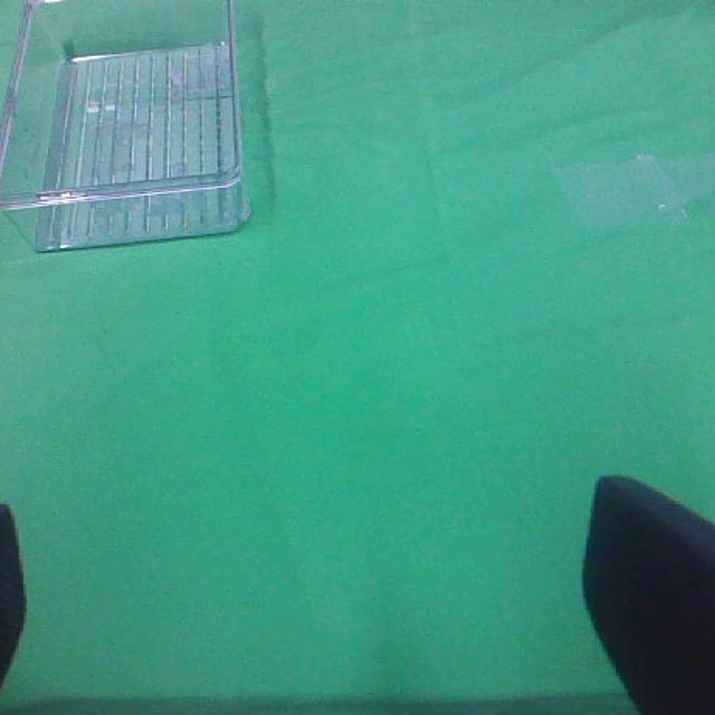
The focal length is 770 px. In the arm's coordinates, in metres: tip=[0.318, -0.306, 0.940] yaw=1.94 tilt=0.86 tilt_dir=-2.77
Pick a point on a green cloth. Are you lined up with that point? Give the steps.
Green cloth: at (297, 450)
Spot straight below the gripper: (282, 678)
Error right in the picture: about 0.007 m
Error up in the picture: about 0.097 m
Picture right, in the arm's axes = (cos(yaw), sin(yaw)) = (cos(1.94), sin(1.94)) = (-0.361, 0.933)
Picture up, in the arm's axes = (-sin(yaw), cos(yaw)) = (-0.933, -0.361)
Move = error right * picture right + error up * picture up = 0.007 * (-0.361, 0.933) + 0.097 * (-0.933, -0.361) = (-0.093, -0.028) m
Goal = tip + move = (0.318, -0.306) + (-0.093, -0.028) = (0.225, -0.334) m
Distance to move = sqrt((-0.093)^2 + (-0.028)^2) = 0.097 m
Lined up (within 0.02 m)? 0.097 >= 0.02, so no
